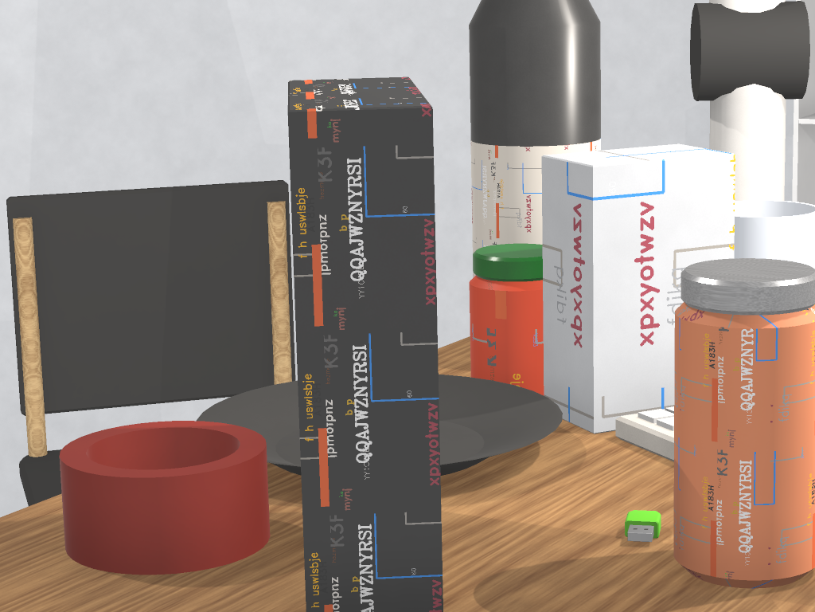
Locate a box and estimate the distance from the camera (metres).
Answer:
(624, 270), 1.097 metres

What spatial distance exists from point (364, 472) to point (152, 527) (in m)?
0.127

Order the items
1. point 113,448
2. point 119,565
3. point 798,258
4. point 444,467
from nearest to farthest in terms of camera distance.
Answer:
point 119,565
point 113,448
point 444,467
point 798,258

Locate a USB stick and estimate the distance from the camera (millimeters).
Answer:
(642, 525), 919 millimeters

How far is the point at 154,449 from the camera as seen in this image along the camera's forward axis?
964 mm

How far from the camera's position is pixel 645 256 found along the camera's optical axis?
3.614 feet

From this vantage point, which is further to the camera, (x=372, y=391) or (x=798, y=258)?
(x=798, y=258)

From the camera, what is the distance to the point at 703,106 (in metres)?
4.000

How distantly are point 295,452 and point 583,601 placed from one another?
0.913ft

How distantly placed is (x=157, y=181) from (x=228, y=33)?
32.6 centimetres

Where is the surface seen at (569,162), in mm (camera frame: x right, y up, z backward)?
(96, 84, -1100)

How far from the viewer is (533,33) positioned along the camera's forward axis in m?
1.205

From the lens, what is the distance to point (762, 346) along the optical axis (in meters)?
0.820

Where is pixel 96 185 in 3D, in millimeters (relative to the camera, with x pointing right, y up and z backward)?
(-613, 238, -3676)

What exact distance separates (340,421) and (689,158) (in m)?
0.381

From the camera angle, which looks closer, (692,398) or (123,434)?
(692,398)

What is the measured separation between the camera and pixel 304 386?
803 mm

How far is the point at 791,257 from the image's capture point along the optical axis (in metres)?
1.233

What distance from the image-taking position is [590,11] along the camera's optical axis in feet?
4.032
